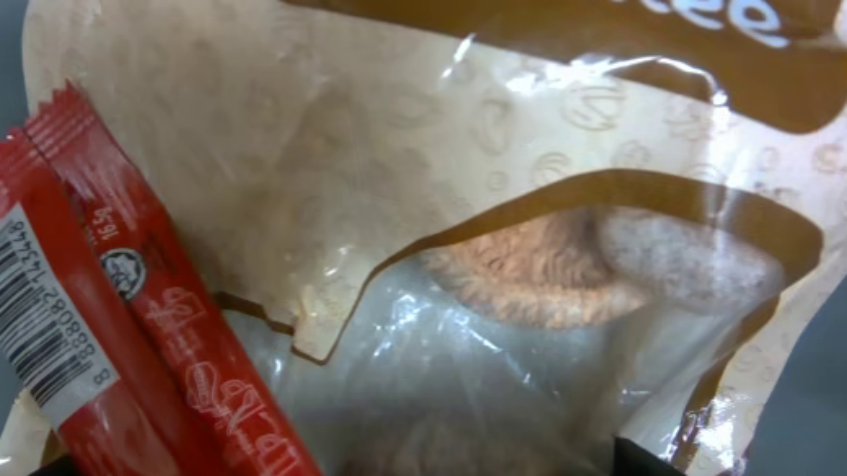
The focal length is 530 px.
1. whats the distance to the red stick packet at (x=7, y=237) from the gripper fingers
Something like 65 millimetres.
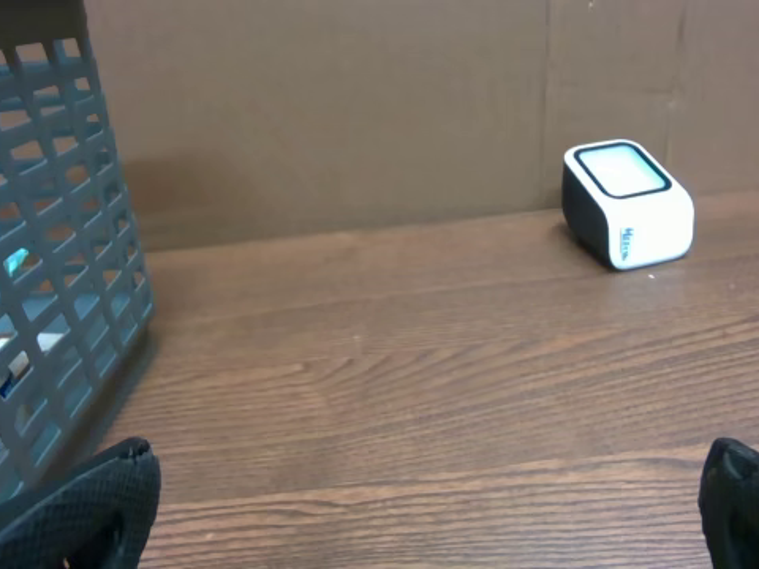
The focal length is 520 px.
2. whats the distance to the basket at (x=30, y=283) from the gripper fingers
Something like 271 millimetres.
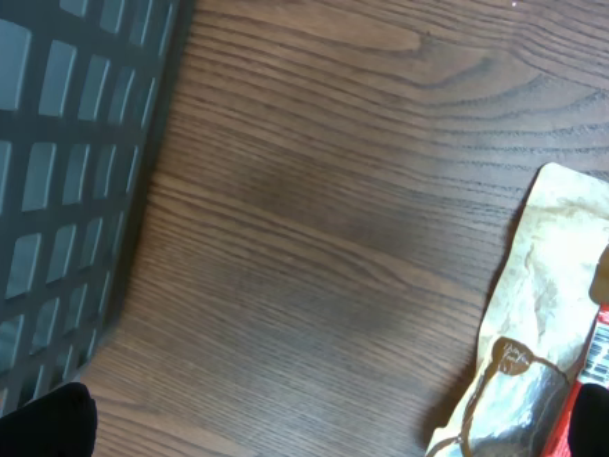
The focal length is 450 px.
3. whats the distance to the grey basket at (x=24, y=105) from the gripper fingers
Something like 133 millimetres.
